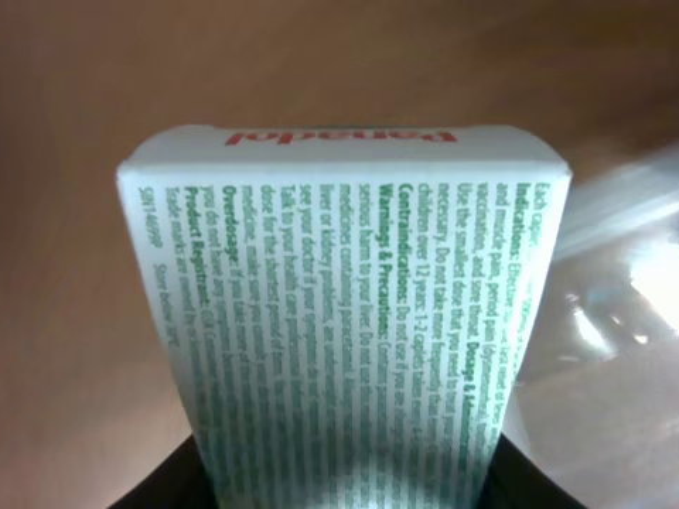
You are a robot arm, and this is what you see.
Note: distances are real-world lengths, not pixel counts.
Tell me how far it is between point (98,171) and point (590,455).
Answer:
0.357 m
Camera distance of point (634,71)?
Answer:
0.254 m
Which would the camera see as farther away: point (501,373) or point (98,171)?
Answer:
Point (98,171)
